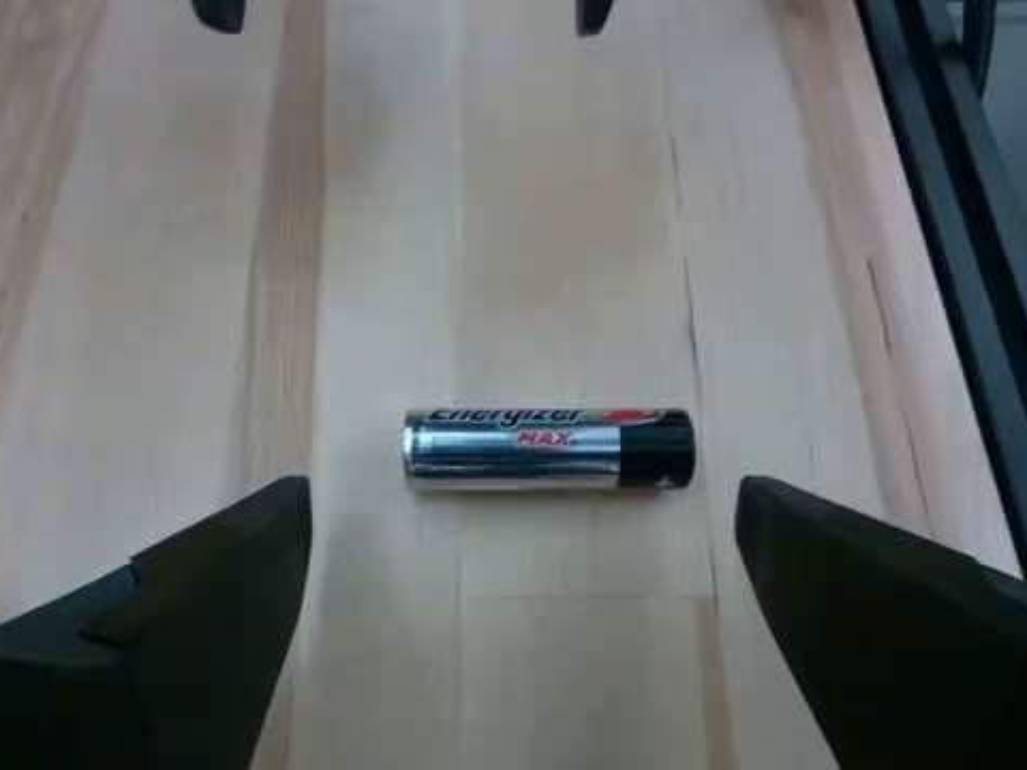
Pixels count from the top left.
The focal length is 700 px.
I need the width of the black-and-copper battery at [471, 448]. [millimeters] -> approx. 14 millimeters
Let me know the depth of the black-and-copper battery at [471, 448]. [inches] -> approx. 4.7 inches
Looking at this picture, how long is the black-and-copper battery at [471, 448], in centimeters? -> approx. 4.9 centimeters
